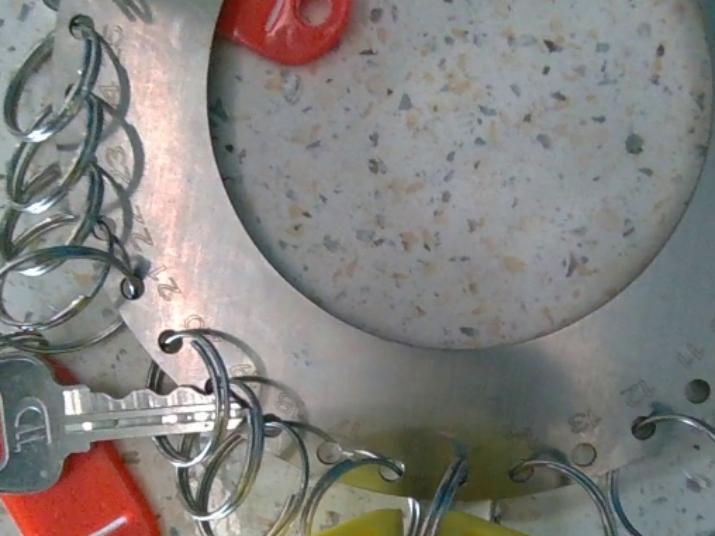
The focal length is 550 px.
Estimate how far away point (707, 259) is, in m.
0.098
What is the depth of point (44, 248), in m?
0.098
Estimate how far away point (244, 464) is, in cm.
10.0
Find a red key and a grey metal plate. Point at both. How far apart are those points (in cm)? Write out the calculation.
Red key: pixel (263, 20), depth ≈ 9.5 cm
Grey metal plate: pixel (565, 388), depth ≈ 9.9 cm
Gap in the image plane ≈ 8.4 cm
Depth gap = 9.9 - 9.5 = 0.4 cm
Total distance = sqrt(gap in the image plane^2 + depth gap^2) = sqrt(8.4^2 + 0.4^2) = 8.4 cm
